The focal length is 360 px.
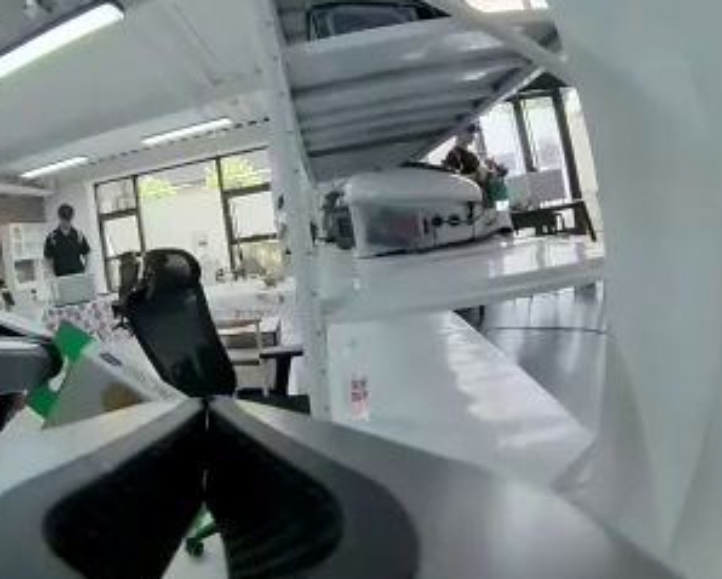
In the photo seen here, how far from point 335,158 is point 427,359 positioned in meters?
0.876

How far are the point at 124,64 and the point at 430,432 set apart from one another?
3494 millimetres

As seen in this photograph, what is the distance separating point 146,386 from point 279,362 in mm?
1386

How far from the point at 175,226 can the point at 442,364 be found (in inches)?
151.56

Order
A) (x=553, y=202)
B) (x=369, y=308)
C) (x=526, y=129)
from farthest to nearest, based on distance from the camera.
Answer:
(x=526, y=129) > (x=553, y=202) > (x=369, y=308)

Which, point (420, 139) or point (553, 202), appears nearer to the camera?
point (420, 139)

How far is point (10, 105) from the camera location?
217.1 centimetres

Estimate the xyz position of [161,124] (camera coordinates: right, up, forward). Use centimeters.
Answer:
(-227.5, 195.7, 358.4)

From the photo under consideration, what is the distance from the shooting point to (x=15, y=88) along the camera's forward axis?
6.445 feet

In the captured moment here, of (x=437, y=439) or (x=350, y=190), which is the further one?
(x=350, y=190)

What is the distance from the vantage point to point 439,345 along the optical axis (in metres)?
1.518

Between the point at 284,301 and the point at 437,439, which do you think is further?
the point at 284,301

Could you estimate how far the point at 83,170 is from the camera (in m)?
3.551

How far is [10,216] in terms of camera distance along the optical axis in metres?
3.359

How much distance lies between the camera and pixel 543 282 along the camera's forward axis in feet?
1.974

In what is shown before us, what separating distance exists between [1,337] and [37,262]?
4.798m

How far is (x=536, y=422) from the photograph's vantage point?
3.097 ft

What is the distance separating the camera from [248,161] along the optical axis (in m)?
4.225

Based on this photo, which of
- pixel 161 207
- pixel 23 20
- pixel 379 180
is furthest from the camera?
pixel 161 207

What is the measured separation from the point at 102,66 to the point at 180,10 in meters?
1.011

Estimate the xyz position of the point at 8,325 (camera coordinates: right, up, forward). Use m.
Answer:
(-0.218, -0.035, 0.164)

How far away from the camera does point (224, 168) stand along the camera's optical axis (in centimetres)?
415.1

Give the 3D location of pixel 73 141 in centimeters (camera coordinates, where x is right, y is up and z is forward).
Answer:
(-321.0, 167.1, 307.5)
